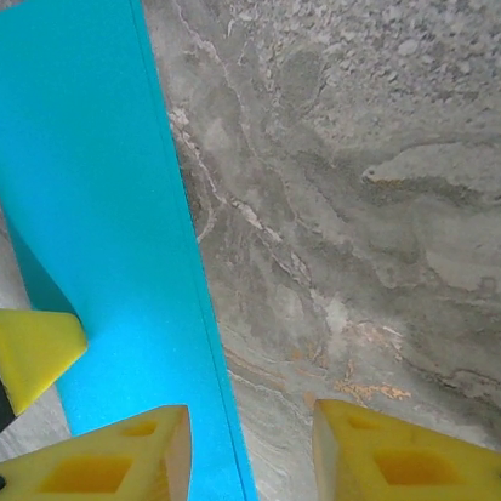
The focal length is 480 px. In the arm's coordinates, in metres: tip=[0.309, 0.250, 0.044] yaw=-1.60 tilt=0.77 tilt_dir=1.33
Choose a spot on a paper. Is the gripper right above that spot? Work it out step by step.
Paper: at (58, 69)
Spot straight below the gripper: (335, 367)
Gap right in the image: about -0.103 m
Gap up in the image: about 0.073 m
Image right, in the arm's axes = (cos(yaw), sin(yaw)) = (cos(-1.60), sin(-1.60)) = (-0.029, -1.000)
Image up, in the arm's axes = (-sin(yaw), cos(yaw)) = (1.000, -0.029)
Move = gap right * image right + gap up * image up = -0.103 * (-0.029, -1.000) + 0.073 * (1.000, -0.029) = (0.076, 0.101) m
Goal = tip + move = (0.309, 0.250) + (0.076, 0.101) = (0.385, 0.351) m
Distance to move = sqrt(0.076^2 + 0.101^2) = 0.126 m
Lined up (within 0.02 m)? 0.126 >= 0.02, so no
